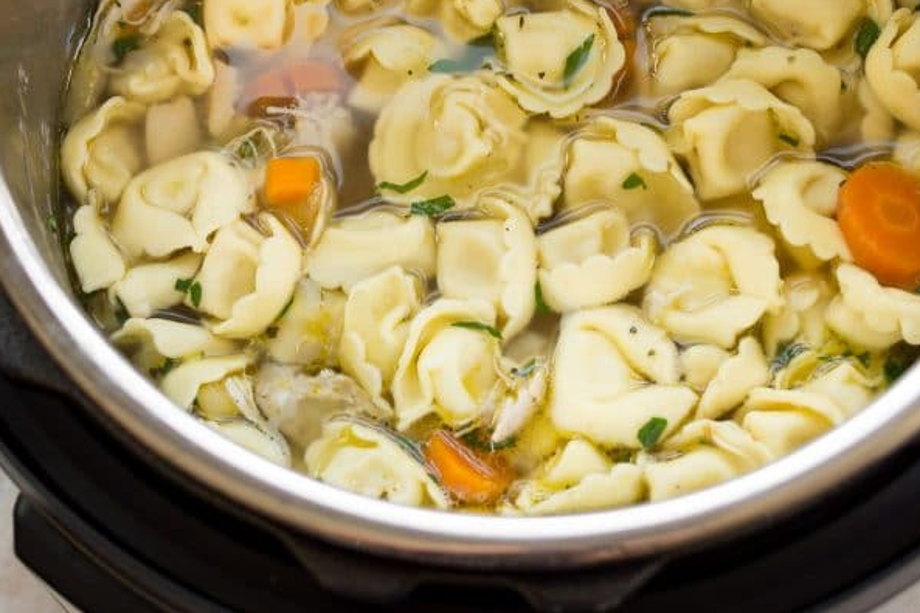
(1) Actual length of the shredded chicken at x=307, y=401, please. (Unit: inches) Roughly is fine. Leave out the unit.
Solution: 1
(2) At what distance from the camera does the carrot slice at x=892, y=224 appear in inches? Roughly is fine. Leave out the unit.
Solution: 23
(3) Quick one: depth of the shredded chicken at x=307, y=401 in inches? Roughly is fine. Leave out the unit.
Solution: 22
